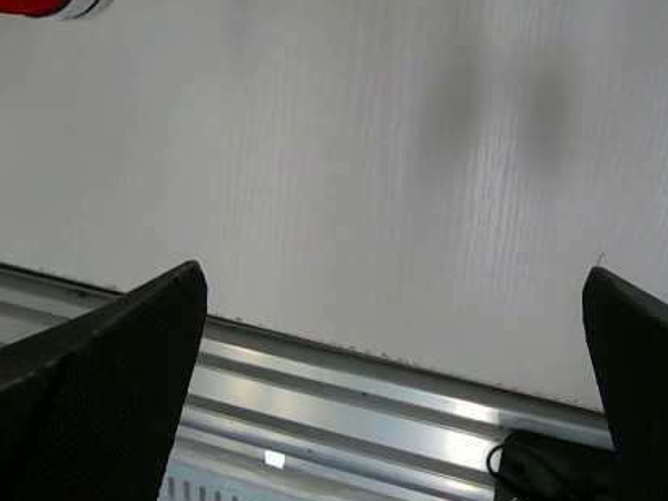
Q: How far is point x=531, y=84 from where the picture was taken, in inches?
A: 10.2in.
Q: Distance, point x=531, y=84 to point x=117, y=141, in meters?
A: 0.219m.
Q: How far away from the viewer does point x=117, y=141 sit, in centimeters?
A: 34.9cm.
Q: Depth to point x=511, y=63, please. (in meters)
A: 0.259m.
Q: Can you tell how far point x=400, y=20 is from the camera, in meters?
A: 0.270m.
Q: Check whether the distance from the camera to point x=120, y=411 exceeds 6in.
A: No.
